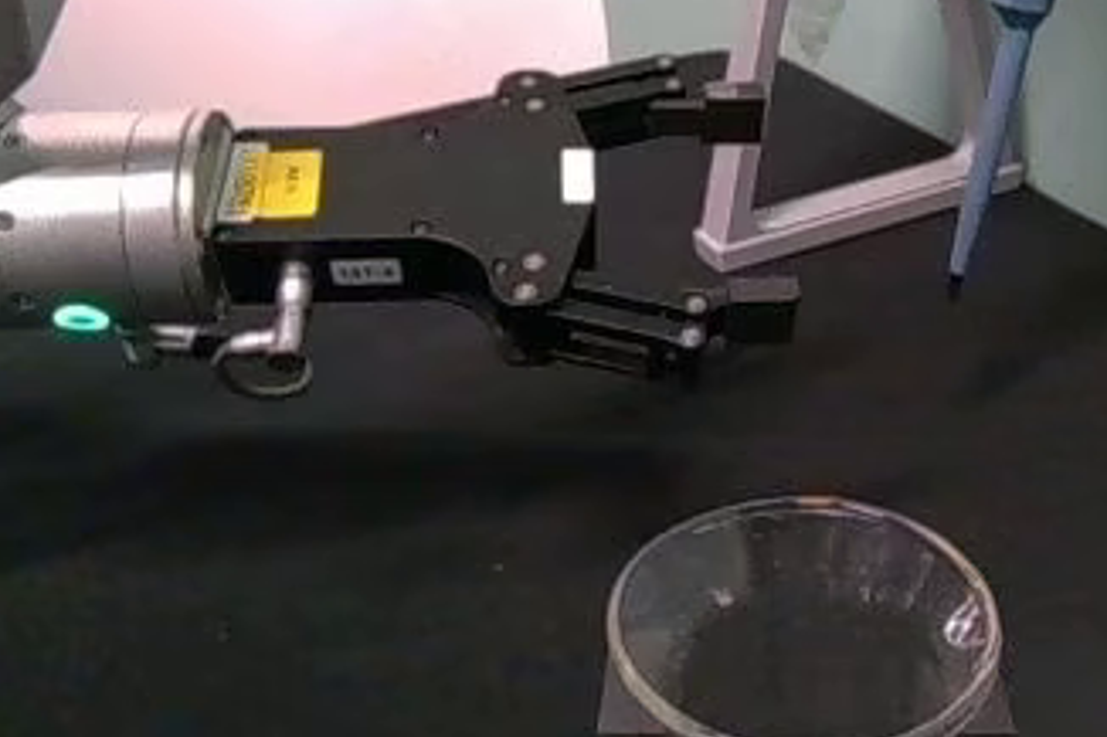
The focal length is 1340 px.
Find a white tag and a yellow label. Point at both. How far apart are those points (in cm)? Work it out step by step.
White tag: pixel (572, 171), depth ~ 35.4 cm
Yellow label: pixel (283, 178), depth ~ 34.6 cm
Gap across the image ~ 7.4 cm
Depth gap = 35.4 - 34.6 = 0.8 cm
Total distance = sqrt(gap across the image**2 + depth gap**2) = sqrt(7.4**2 + 0.8**2) = 7.4 cm
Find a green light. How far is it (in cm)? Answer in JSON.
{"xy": [79, 317], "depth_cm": 33.7}
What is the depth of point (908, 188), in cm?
62.2
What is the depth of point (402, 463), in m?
0.46
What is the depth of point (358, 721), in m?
0.35
